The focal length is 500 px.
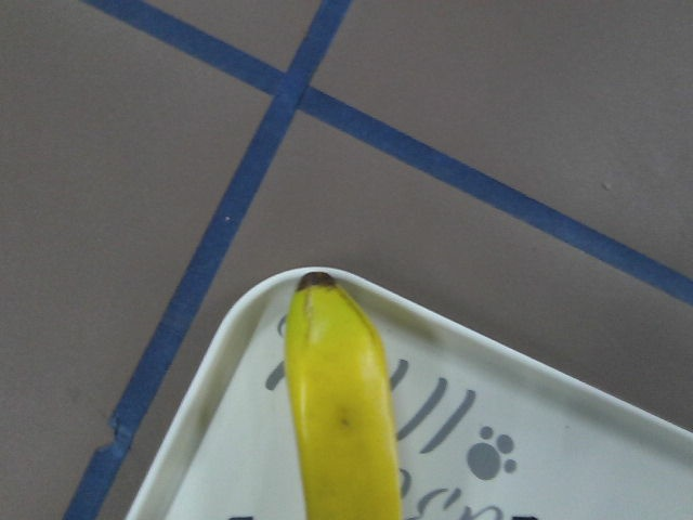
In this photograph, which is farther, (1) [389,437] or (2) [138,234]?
(2) [138,234]

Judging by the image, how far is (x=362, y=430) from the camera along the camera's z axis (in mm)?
144

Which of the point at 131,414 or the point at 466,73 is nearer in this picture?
the point at 131,414

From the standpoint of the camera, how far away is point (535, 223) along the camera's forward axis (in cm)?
19.4

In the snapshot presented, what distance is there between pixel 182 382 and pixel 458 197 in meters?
0.12

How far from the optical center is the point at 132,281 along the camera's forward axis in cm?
17.4

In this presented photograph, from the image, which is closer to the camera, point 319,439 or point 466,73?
point 319,439

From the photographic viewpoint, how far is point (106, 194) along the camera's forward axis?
0.570 feet

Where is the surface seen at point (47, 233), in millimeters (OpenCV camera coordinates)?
(-102, -10, 171)

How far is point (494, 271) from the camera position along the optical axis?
0.19m

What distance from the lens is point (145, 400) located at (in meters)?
0.17

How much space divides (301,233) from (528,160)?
9.2cm

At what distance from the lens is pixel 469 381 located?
186 mm

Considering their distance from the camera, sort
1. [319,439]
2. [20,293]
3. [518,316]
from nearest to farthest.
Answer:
[319,439]
[20,293]
[518,316]

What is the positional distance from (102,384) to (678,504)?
0.723ft

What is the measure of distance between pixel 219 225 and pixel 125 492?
0.315 feet

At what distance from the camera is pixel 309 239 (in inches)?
7.17

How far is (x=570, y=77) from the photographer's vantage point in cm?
19.8

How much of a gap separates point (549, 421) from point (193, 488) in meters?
0.13

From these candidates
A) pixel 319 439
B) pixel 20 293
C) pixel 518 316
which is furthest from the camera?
pixel 518 316

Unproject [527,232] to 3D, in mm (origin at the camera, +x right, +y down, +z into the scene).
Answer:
(69, -12, 193)

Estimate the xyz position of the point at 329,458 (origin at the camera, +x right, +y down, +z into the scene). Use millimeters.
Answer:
(-5, 55, 142)

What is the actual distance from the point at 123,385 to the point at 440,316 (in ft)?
0.37
